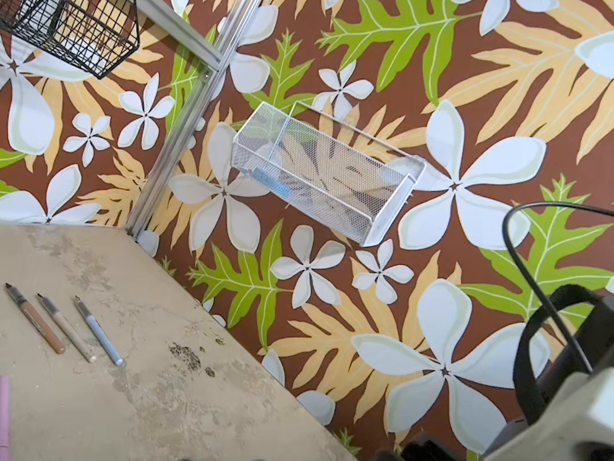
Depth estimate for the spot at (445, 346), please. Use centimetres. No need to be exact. 68 centimetres
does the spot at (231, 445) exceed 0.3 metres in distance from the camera yes
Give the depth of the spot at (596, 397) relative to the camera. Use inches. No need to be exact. 5 inches
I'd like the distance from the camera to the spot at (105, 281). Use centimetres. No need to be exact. 59 centimetres
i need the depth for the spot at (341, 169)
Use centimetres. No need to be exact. 74 centimetres
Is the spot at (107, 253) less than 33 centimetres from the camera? no
